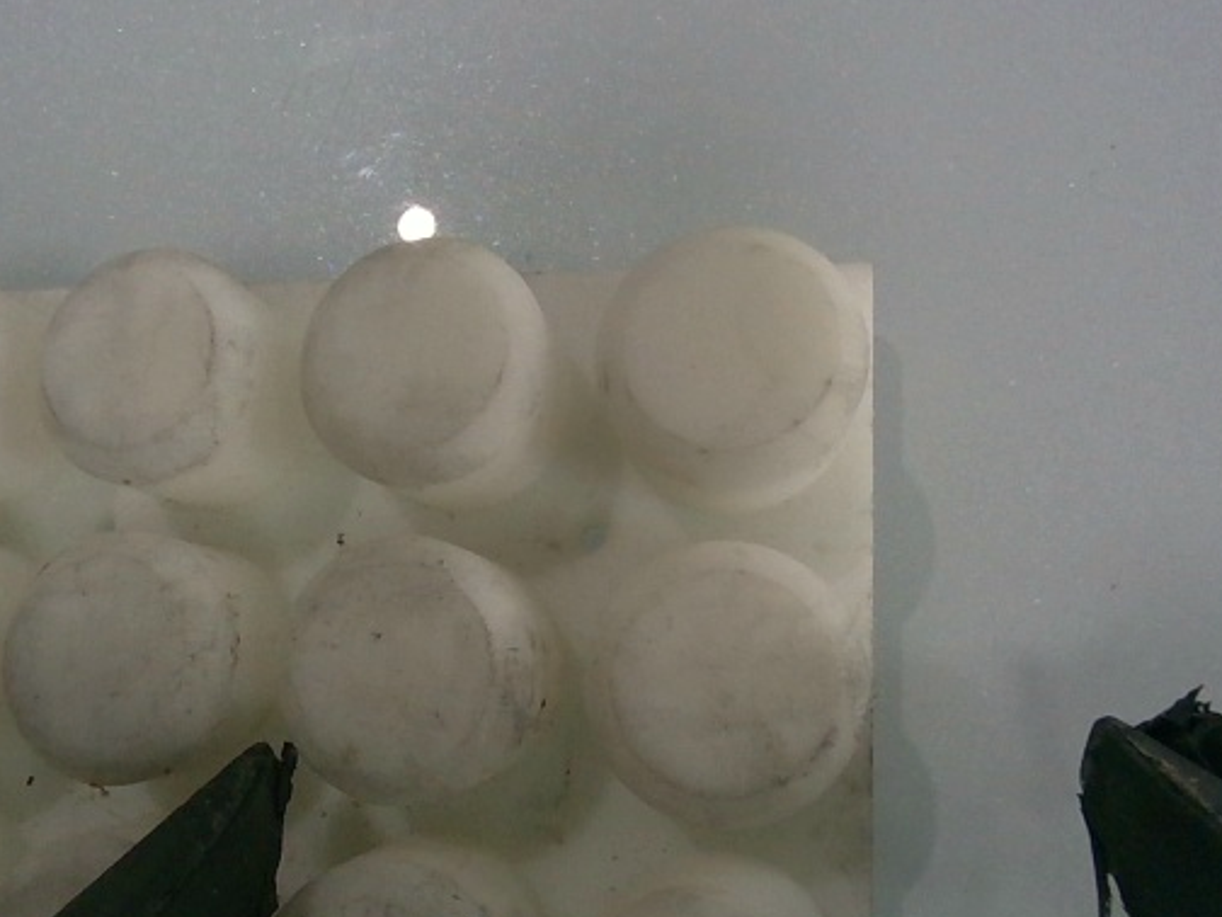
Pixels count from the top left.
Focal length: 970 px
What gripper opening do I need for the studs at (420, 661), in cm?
3 cm
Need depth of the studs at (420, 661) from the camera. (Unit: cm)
9 cm
